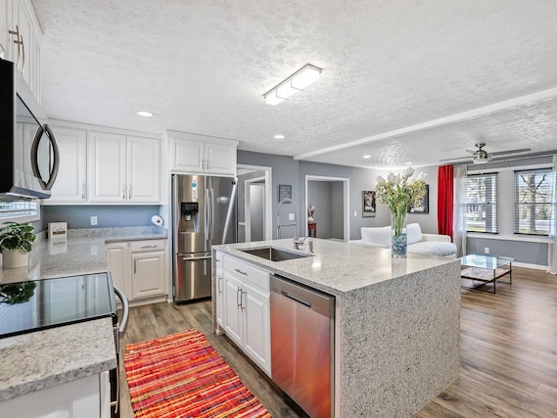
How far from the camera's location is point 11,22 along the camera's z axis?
1210 mm

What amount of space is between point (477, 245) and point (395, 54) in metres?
5.96

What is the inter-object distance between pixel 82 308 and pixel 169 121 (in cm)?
280

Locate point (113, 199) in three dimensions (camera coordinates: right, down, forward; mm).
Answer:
(-2200, -130, 3843)

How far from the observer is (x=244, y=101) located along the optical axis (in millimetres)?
2780

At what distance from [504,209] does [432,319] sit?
5.53 m

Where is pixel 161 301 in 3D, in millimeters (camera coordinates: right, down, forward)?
(-1619, 1278, 3958)

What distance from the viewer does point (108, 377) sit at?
34.6 inches

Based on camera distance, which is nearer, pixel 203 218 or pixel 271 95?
pixel 271 95

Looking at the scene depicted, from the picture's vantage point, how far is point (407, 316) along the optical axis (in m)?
1.63

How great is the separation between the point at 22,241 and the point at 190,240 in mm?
2086

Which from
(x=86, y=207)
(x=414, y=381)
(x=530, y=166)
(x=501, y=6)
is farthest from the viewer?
(x=530, y=166)

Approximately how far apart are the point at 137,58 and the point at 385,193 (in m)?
2.04

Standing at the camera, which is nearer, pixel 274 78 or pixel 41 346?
pixel 41 346

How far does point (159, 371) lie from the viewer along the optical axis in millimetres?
2249

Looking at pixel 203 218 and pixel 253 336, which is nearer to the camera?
pixel 253 336

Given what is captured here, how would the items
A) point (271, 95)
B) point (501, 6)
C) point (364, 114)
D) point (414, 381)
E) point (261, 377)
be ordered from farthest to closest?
1. point (364, 114)
2. point (271, 95)
3. point (261, 377)
4. point (414, 381)
5. point (501, 6)

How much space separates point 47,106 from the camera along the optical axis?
3017 mm

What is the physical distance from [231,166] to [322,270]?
2.95 m

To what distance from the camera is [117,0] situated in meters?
1.47

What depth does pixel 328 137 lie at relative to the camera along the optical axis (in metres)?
4.22

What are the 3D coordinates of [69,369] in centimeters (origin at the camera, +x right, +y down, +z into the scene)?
(-52, 40, 73)

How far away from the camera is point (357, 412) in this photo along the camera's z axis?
1.42 metres
